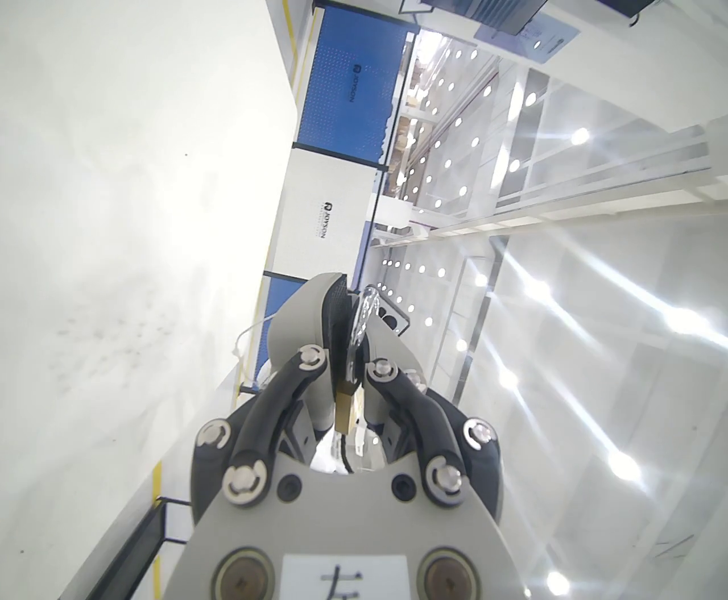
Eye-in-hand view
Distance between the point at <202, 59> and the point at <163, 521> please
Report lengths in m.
2.55 metres
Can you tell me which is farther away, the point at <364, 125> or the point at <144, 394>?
the point at <364, 125>
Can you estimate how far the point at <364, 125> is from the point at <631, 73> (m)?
2.31 metres
